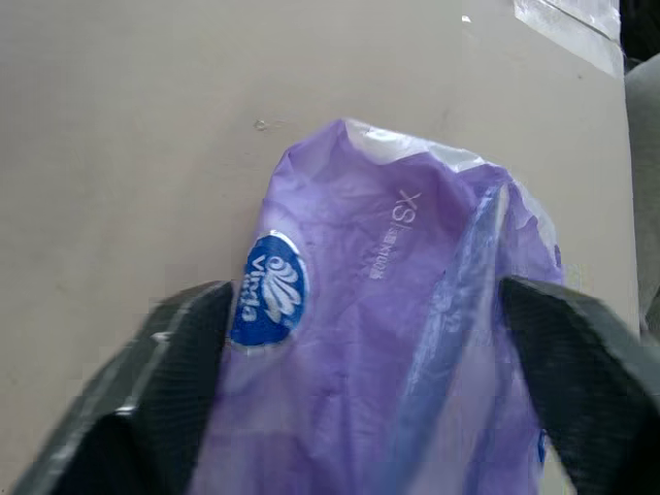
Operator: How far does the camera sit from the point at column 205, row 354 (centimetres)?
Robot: 8 cm
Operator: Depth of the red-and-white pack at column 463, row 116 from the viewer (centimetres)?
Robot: I can't see the red-and-white pack here.
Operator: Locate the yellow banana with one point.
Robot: This photo doesn't show any yellow banana.
